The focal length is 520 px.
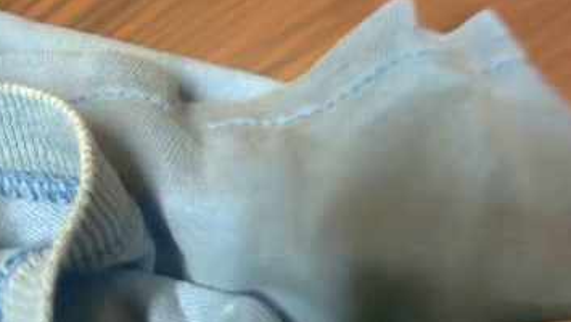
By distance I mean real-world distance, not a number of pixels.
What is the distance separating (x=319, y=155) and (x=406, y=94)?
2.1 centimetres

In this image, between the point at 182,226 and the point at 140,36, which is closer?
the point at 182,226

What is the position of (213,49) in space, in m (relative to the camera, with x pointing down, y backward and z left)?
(-0.027, -0.127, 0.018)

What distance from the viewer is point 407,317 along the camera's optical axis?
0.346 feet

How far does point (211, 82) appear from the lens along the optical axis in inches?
4.85

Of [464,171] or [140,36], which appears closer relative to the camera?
[464,171]

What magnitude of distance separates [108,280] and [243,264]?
1.13 inches

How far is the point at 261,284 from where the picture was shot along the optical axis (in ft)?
0.35

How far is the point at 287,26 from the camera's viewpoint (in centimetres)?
12.6

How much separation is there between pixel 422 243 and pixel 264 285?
0.03 meters

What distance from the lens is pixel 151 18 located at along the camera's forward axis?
0.13 metres

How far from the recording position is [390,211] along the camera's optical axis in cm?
10.8

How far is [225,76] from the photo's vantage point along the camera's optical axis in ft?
0.40

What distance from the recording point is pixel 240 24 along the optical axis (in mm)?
127

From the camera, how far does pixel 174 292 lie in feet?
0.35

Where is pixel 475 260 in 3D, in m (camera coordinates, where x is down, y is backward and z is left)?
(0.019, -0.105, -0.036)

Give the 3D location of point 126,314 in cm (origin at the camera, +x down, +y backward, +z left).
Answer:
(3.2, -10.4, 3.3)

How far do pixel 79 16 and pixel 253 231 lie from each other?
0.07m

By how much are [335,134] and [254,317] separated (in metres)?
0.04

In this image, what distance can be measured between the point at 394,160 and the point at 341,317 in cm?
3.4

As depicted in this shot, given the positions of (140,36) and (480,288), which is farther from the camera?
(140,36)
